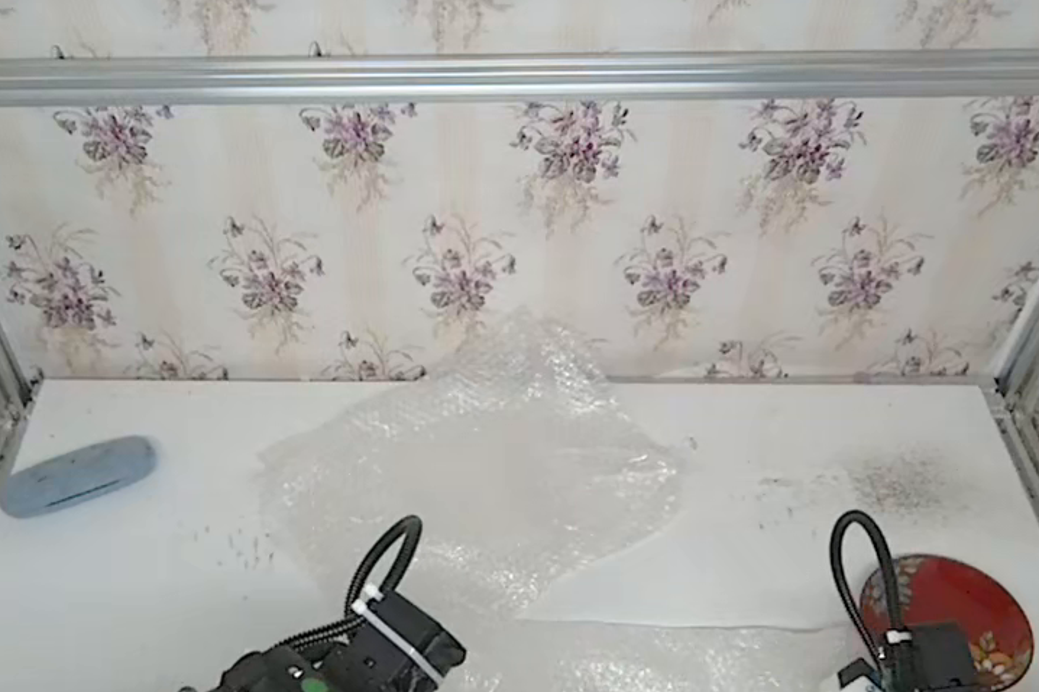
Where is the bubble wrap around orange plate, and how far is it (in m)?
(512, 449), 1.145 m
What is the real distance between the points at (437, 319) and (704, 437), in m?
0.329
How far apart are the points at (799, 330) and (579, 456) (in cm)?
32.3
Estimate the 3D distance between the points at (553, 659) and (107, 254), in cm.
63.9
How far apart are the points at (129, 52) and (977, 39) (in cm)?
77.5
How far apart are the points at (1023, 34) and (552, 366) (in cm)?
54.6
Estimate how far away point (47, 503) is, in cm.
109.0
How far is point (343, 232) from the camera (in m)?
1.115
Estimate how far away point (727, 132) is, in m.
1.047
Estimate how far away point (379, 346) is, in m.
1.221
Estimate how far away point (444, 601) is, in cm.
102.3
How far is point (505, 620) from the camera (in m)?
1.024
